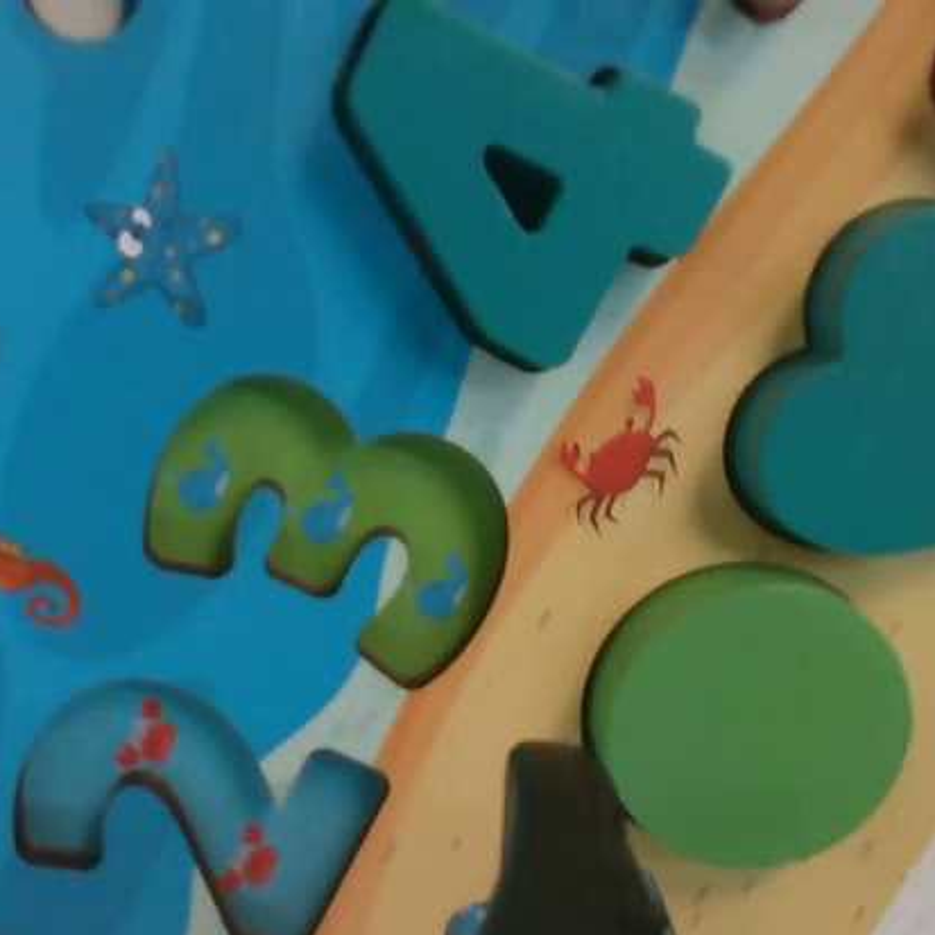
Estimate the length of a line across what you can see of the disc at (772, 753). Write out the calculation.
Physical size ≈ 3.6 cm
Opposite edges: (677, 581), (825, 848)
Apparent size = √((825 - 677)² + (848 - 581)²) = 305 px
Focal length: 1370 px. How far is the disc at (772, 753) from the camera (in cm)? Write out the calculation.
Distance from the camera = focal length × physical size / apparent size = 1370 × 3.6 / 305 = 16.2 cm
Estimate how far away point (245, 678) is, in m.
0.162
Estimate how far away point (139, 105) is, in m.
0.145
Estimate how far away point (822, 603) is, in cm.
15.3
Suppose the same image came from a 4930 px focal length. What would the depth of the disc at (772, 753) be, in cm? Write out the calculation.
Distance from the camera = focal length × physical size / apparent size = 4930 × 3.6 / 305 = 58.2 cm
